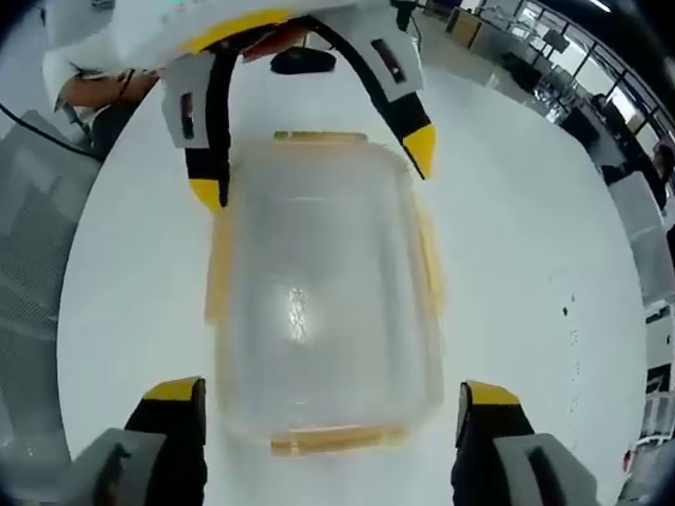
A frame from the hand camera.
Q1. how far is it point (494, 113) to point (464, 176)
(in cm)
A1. around 26.0 centimeters

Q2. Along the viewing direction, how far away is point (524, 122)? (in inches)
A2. around 15.4 inches

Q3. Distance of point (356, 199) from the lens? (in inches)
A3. around 9.0 inches

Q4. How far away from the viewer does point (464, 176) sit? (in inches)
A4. around 10.5 inches

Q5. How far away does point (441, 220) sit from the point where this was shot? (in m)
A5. around 0.234 meters

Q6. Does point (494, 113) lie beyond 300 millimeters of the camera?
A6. yep

